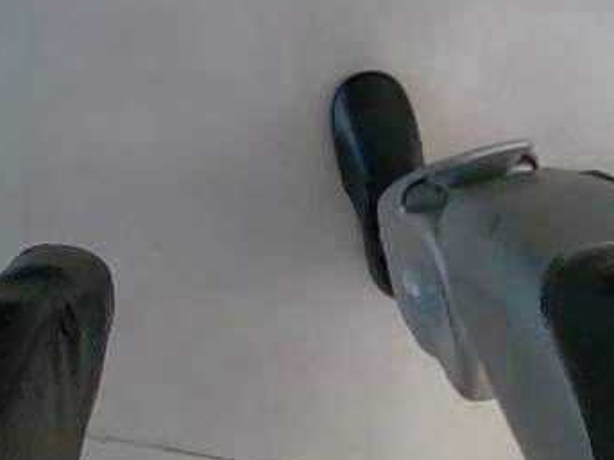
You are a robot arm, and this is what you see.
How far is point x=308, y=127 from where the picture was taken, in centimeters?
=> 59.2 centimetres
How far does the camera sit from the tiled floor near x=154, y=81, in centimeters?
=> 58.3 centimetres
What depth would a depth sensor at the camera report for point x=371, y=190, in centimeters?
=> 56.0 centimetres
